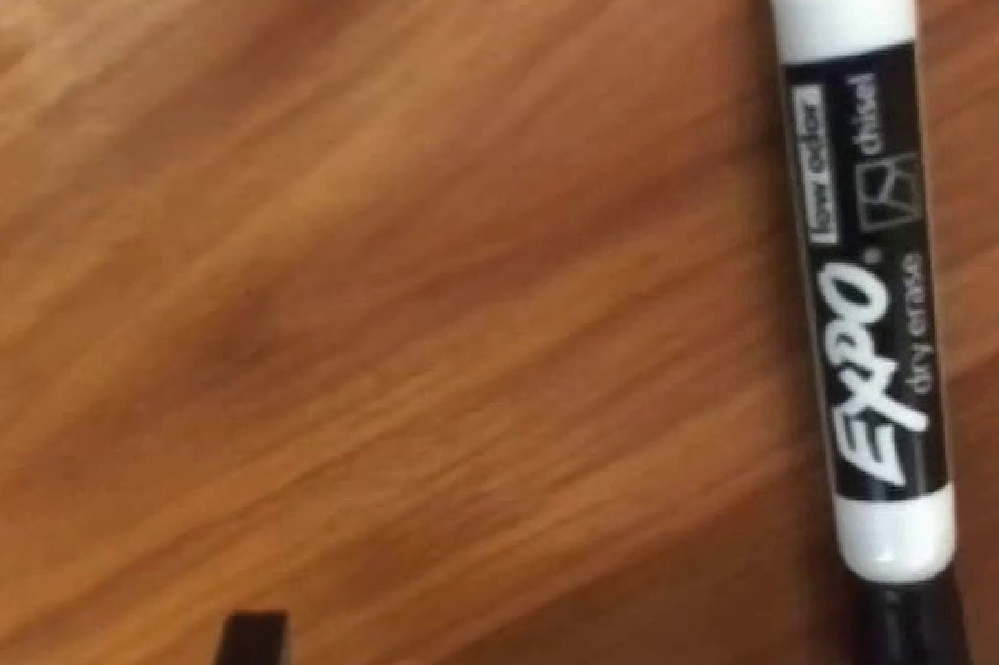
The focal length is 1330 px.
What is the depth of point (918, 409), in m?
0.195
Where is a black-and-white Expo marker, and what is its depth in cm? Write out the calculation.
Pixel: (870, 282)
Edges: (811, 335), (936, 325)
Size in pixels = √((936 − 811)² + (335 − 325)²) = 125 px
Real size ≈ 1.7 cm
Depth = focal length × real size / size in pixels = 1330 × 1.7 / 125 = 18.1 cm
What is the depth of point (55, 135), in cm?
20.1
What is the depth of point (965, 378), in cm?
21.1
